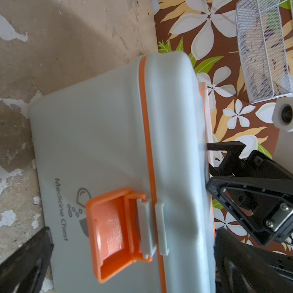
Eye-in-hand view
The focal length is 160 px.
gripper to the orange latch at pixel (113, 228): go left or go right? left
